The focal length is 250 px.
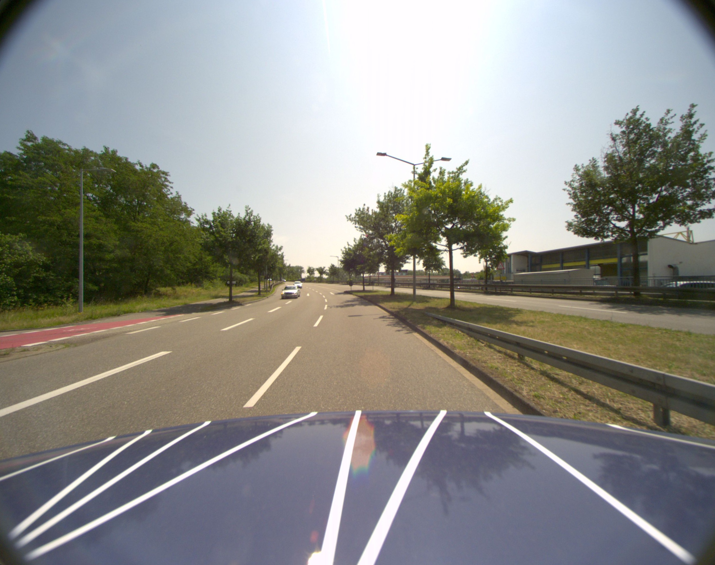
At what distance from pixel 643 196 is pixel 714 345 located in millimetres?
11987

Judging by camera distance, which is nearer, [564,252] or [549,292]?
[549,292]

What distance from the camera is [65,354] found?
6907 millimetres

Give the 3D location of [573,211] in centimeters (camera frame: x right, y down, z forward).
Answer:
(1263, -435, 1481)

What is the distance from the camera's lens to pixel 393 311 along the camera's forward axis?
12602mm

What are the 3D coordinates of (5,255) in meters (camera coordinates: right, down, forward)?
(-19.78, -1.65, 14.06)

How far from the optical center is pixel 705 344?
5.11m

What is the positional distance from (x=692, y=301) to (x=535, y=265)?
26.3m

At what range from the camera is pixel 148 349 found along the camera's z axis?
23.4 ft

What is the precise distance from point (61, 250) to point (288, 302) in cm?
1606

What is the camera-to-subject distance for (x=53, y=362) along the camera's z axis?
6.13 m

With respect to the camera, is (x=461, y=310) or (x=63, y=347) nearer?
(x=63, y=347)

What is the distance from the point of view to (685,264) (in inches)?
969

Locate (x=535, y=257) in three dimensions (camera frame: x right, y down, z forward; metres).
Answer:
(26.33, -4.08, 37.44)

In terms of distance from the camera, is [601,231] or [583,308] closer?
[583,308]

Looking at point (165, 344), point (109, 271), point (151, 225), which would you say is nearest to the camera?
point (165, 344)

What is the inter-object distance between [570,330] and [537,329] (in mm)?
779

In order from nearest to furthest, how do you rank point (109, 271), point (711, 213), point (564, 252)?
1. point (711, 213)
2. point (109, 271)
3. point (564, 252)

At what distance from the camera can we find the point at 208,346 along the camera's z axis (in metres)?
7.20

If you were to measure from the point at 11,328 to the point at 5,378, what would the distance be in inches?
425

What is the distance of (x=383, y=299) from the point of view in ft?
65.4

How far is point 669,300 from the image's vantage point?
13847 millimetres

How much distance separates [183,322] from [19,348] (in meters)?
4.97
